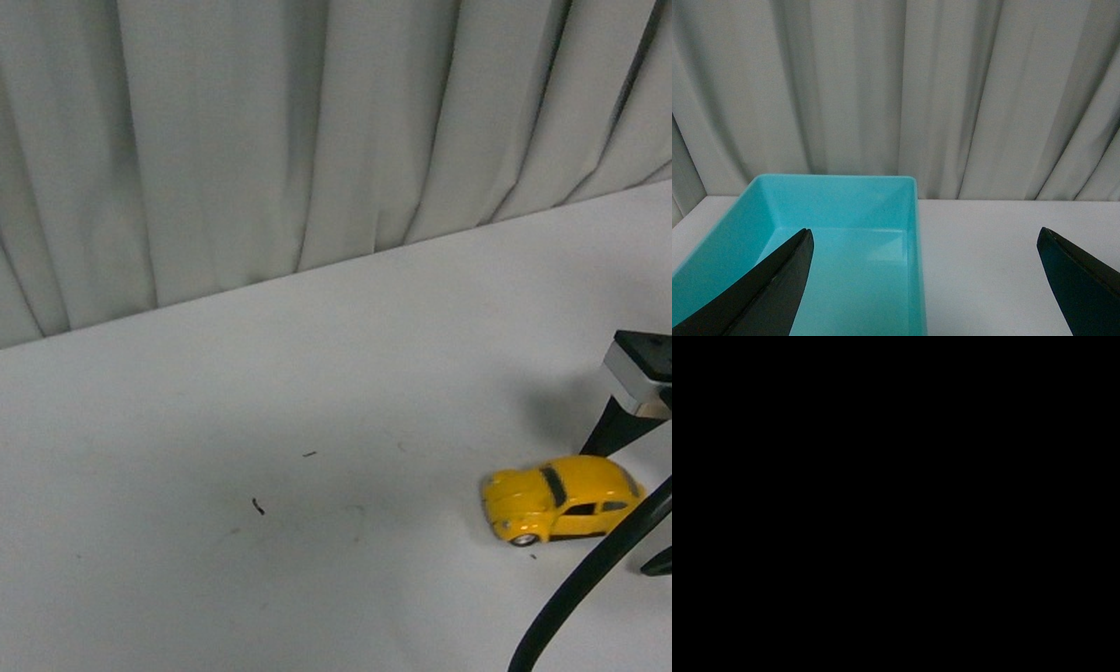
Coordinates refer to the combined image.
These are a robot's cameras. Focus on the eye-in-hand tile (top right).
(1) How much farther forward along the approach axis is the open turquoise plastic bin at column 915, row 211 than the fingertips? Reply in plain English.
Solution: Approx. 0.205 m.
